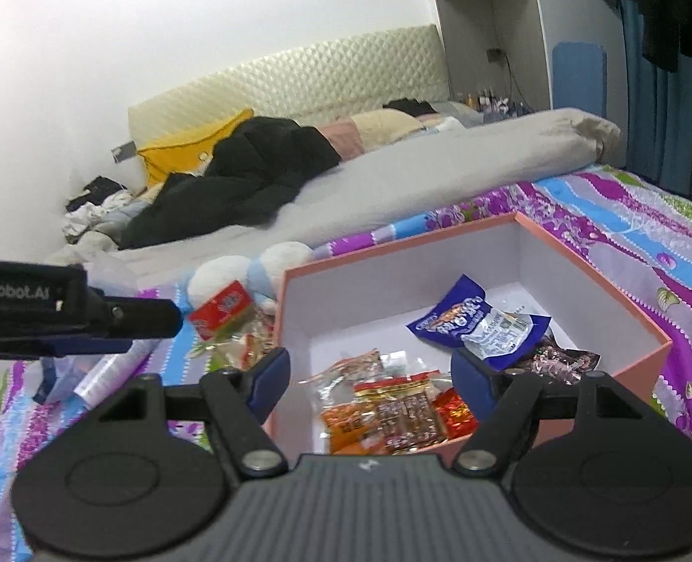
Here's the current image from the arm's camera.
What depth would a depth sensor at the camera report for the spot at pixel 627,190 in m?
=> Looks like 0.656 m.
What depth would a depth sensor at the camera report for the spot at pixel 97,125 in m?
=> Looks like 1.673 m.
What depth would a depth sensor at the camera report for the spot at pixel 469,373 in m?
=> Looks like 0.108 m.
